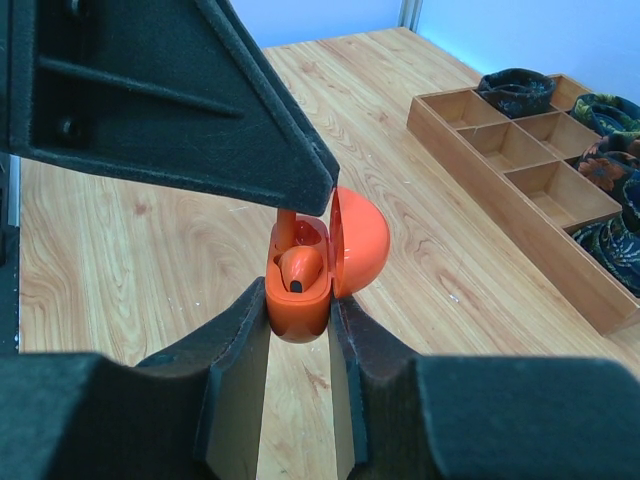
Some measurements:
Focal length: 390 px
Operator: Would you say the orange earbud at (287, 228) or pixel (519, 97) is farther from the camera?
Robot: I think pixel (519, 97).
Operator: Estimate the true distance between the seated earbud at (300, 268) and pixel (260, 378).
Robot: 3.5 centimeters
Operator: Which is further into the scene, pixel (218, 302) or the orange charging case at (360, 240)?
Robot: Pixel (218, 302) is the farther one.
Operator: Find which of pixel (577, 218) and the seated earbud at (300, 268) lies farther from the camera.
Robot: Pixel (577, 218), it's more distant.
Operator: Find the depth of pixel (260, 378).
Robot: Somewhere near 11.6 centimeters.
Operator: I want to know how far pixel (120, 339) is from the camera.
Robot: The camera is 31.5 centimeters from pixel (120, 339).
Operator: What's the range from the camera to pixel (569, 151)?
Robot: That's 50.5 centimeters.
